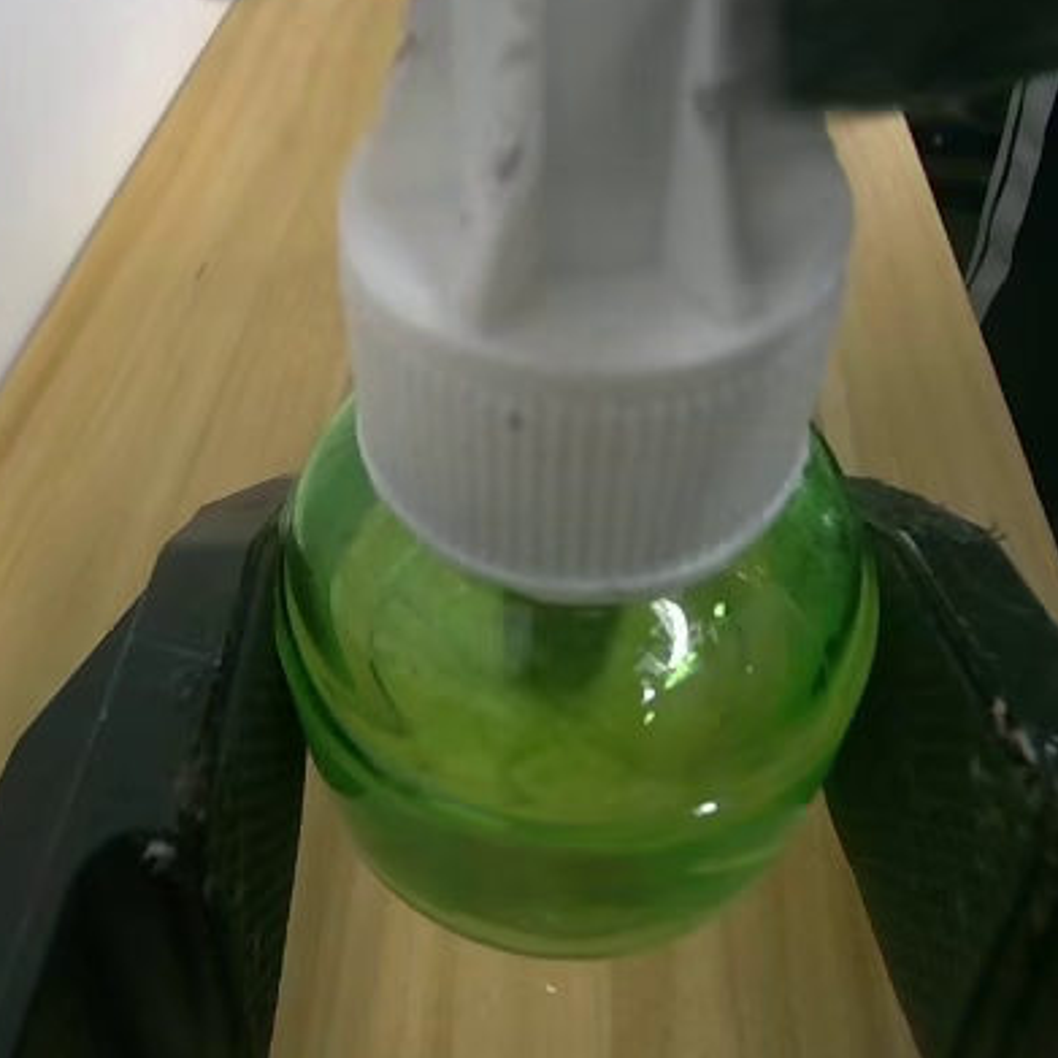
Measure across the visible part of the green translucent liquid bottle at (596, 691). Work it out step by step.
Physical size ≈ 3.7 cm
Endpoints: (288, 670), (850, 709)
Apparent size = √((850 - 288)² + (709 - 670)²) = 563 px
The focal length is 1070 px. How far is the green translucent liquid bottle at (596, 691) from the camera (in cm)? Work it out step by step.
Depth = focal length · physical size / apparent size = 1070 · 3.7 / 563 = 7.0 cm
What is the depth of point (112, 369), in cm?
30.3
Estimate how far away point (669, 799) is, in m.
0.066
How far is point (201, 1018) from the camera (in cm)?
6.2
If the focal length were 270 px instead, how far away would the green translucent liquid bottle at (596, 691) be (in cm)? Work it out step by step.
Depth = focal length · physical size / apparent size = 270 · 3.7 / 563 = 1.8 cm
